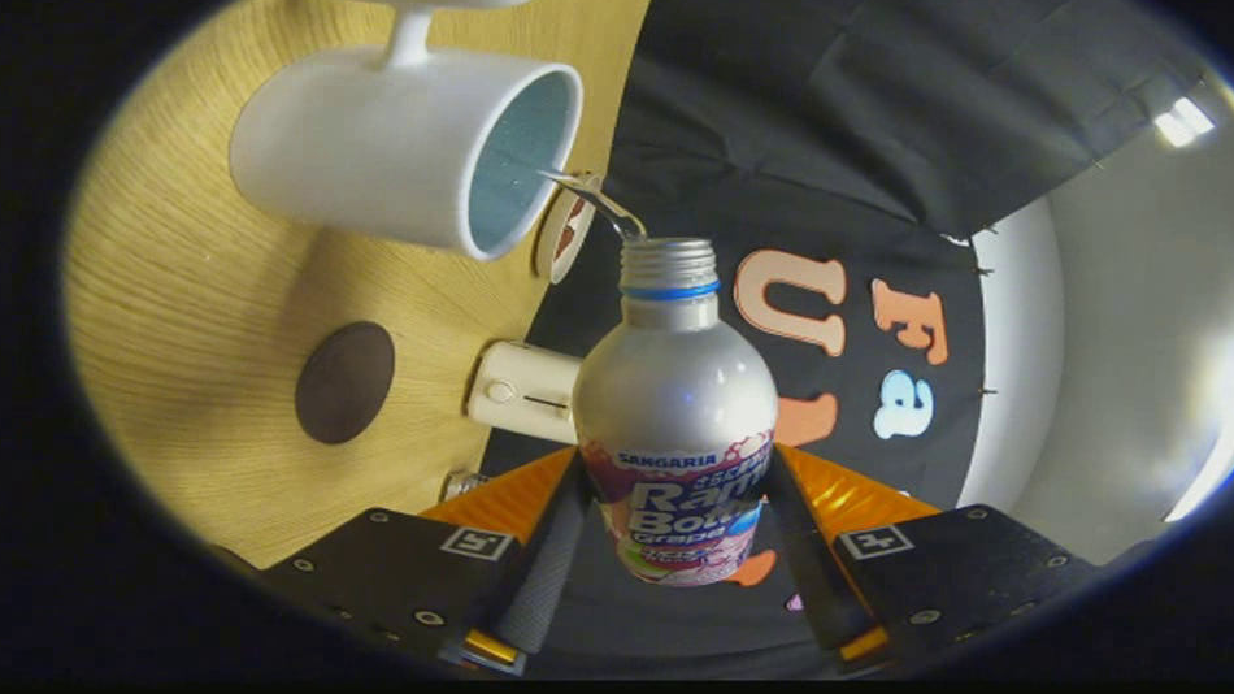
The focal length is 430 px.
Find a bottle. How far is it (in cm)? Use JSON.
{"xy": [676, 391], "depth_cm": 10.5}
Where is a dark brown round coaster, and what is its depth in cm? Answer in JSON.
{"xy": [347, 376], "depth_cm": 18.7}
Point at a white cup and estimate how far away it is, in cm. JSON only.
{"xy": [392, 142], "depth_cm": 5.3}
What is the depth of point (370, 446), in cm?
24.0
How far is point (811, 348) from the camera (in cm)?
90.2
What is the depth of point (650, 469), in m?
0.107
